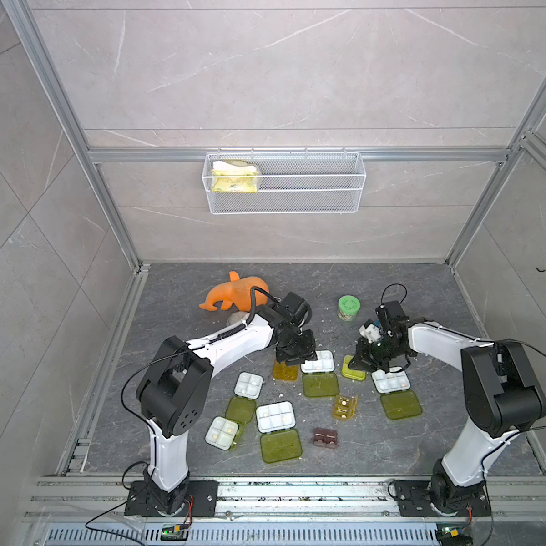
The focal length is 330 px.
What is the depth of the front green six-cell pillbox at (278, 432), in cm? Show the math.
Endpoints: (261, 436), (296, 428)
Real size ≈ 9.0 cm
Size in the image = sqrt((296 - 261)^2 + (436 - 428)^2) = 36 px
Depth = focal length * real size / size in the image = 330 * 9.0 / 36 = 82.5 cm
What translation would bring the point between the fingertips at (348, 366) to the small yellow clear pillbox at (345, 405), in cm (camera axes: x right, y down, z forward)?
-2.0, 9.3, -5.4
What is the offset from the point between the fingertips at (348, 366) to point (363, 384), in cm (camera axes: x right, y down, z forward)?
4.2, 5.0, -0.5
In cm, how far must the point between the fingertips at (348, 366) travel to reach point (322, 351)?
8.6
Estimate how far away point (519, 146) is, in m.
0.898
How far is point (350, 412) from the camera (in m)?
0.876
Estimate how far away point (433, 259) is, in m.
1.268
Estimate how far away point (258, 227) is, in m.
1.154
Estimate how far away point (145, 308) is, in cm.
110.7
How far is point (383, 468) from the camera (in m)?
0.797
